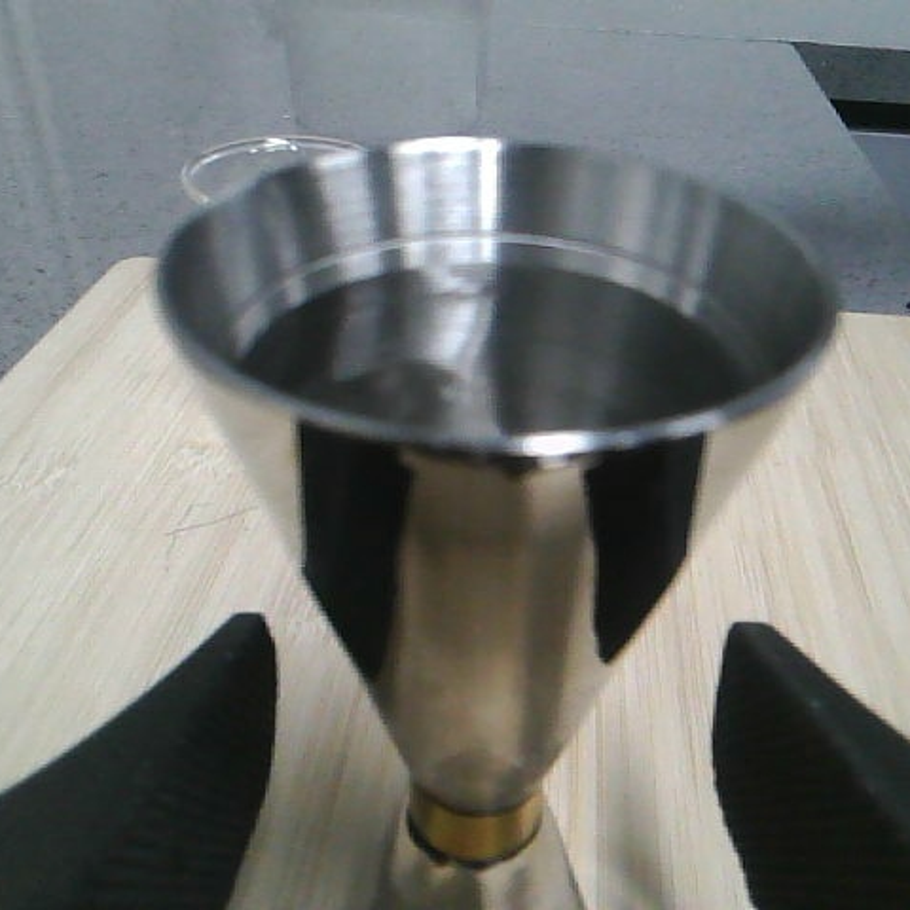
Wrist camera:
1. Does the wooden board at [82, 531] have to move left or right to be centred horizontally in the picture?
right
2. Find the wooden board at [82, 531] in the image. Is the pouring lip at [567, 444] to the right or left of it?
right
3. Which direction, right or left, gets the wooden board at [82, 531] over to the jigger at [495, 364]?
right
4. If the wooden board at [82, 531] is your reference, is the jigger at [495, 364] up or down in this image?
up
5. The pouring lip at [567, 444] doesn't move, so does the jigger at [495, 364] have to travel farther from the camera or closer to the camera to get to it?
closer
